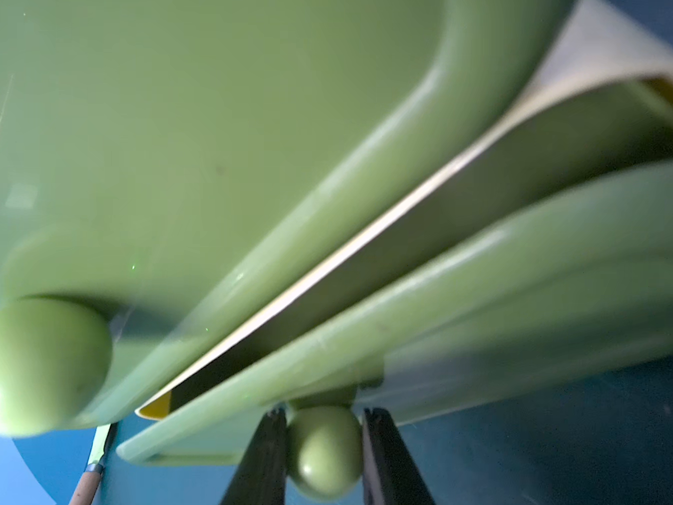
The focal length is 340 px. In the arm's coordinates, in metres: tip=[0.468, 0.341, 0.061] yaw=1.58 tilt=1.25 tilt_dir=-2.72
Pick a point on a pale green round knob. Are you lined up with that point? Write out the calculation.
Pale green round knob: at (33, 357)
Where the gripper would land if it went straight down: (312, 437)
Gap right in the image ≈ 0.011 m, ignoring height (the point only appears left of the landing spot because of the viewpoint)
Gap up in the image ≈ 0.005 m
Image right, in the arm's axes = (cos(yaw), sin(yaw)) = (cos(1.58), sin(1.58)) = (-0.009, 1.000)
Image up, in the arm's axes = (-sin(yaw), cos(yaw)) = (-1.000, -0.009)
Move = gap right × image right + gap up × image up = 0.011 × (-0.009, 1.000) + 0.005 × (-1.000, -0.009) = (-0.005, 0.011) m
Target = tip + move = (0.468, 0.341) + (-0.005, 0.011) = (0.463, 0.352) m
Distance to move = √((-0.005)² + 0.011²) = 0.012 m
Lined up (within 0.02 m)? 0.012 < 0.02, so yes
